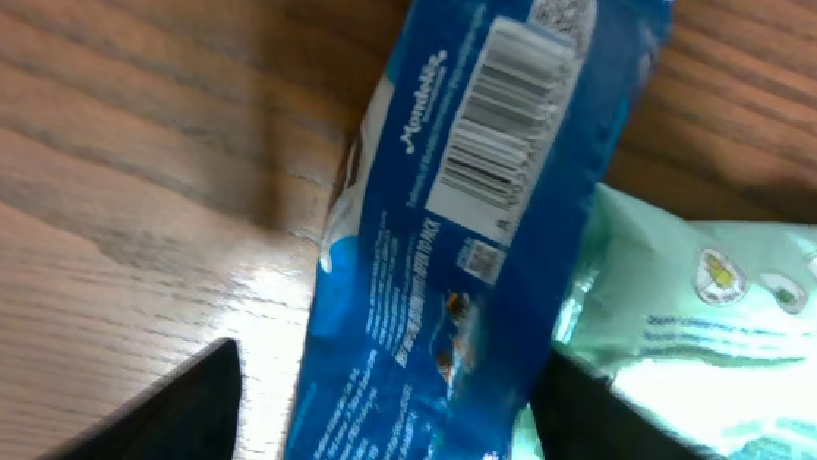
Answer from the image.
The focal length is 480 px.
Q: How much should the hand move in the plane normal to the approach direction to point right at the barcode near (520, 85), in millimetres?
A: 25 mm to the right; 53 mm up.
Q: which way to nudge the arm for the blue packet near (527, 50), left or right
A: Right.
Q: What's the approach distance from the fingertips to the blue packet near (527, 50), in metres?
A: 0.015 m.
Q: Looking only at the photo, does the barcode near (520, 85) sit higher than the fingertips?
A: Yes.
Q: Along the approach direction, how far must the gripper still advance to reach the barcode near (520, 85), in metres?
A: 0.012 m.
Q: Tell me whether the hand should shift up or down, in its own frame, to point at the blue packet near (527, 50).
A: Up.
